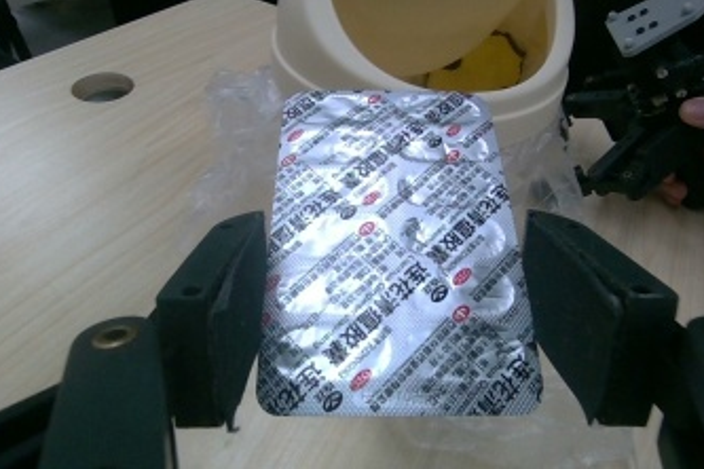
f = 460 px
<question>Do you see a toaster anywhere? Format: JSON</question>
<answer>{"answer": false}</answer>
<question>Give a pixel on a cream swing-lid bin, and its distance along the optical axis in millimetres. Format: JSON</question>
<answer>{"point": [411, 26], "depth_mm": 210}</answer>
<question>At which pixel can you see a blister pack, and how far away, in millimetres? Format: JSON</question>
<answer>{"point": [394, 248], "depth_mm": 100}</answer>
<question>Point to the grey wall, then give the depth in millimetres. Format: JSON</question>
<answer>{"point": null, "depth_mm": null}</answer>
